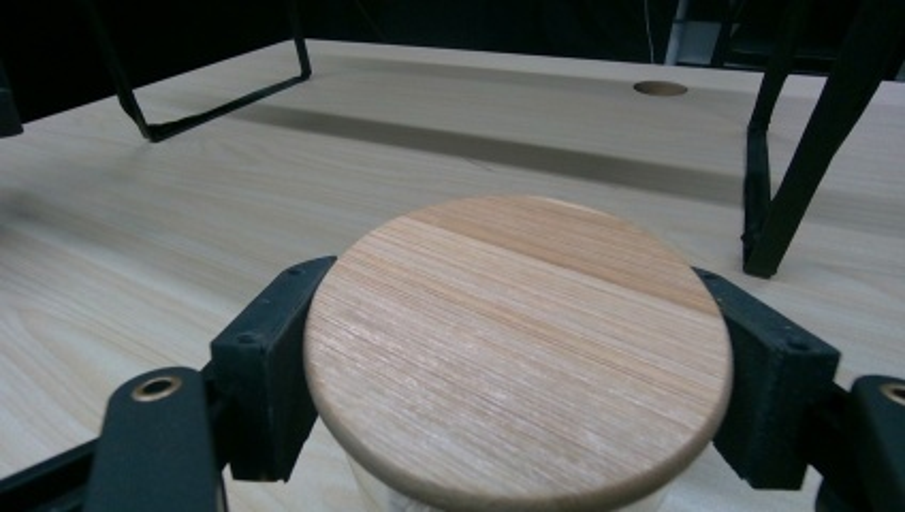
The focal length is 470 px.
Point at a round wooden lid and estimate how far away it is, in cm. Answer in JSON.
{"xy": [519, 365], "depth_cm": 5.8}
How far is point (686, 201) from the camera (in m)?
0.280
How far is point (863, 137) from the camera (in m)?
0.342
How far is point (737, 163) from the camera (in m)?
0.317
